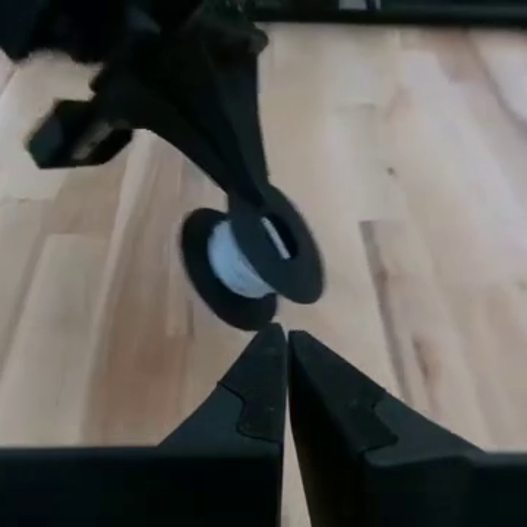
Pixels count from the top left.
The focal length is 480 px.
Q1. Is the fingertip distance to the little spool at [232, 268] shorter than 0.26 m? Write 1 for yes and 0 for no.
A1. 1

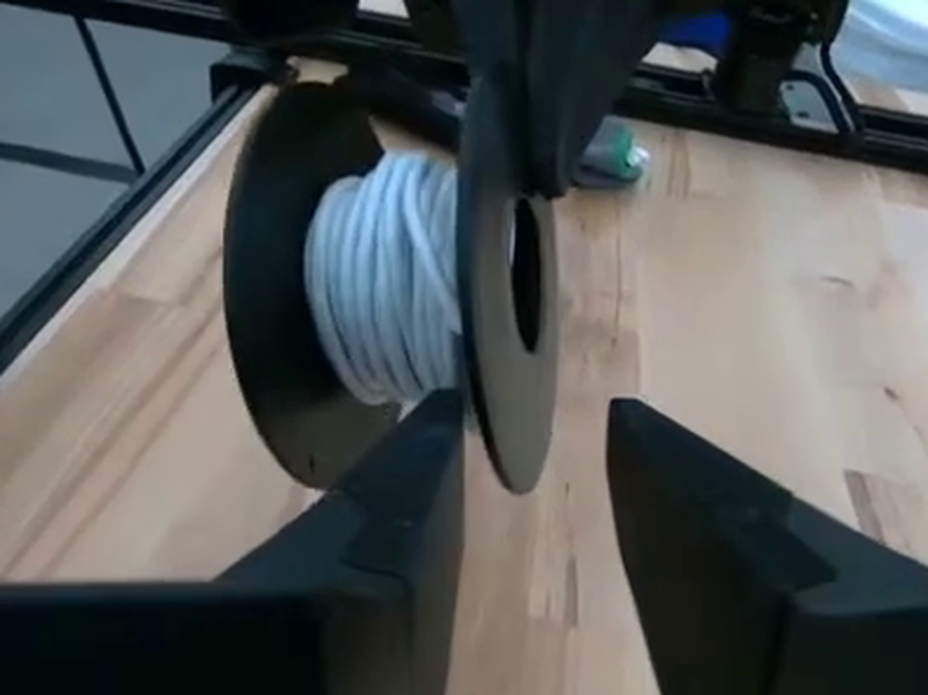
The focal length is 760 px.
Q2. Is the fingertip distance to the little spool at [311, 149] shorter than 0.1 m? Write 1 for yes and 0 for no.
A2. 1

